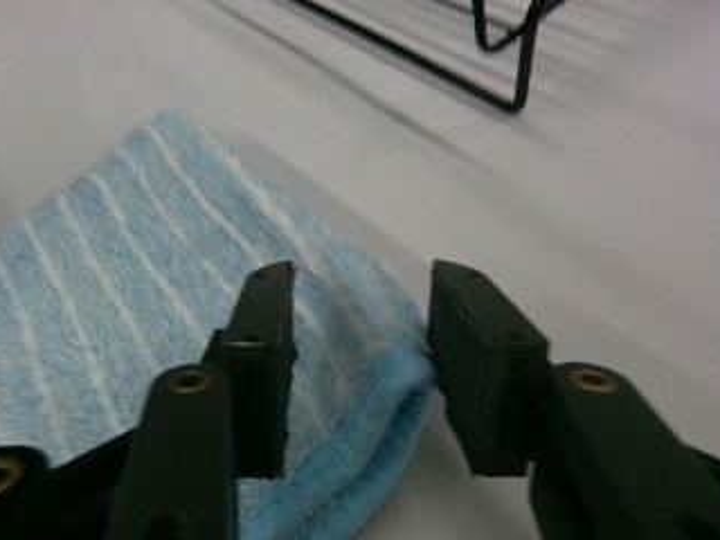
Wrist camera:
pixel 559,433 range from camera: 64 millimeters
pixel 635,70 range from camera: 184 millimeters
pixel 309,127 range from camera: 195 millimeters
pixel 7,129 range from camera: 231 millimeters
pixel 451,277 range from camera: 92 millimeters
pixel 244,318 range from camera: 77 millimeters
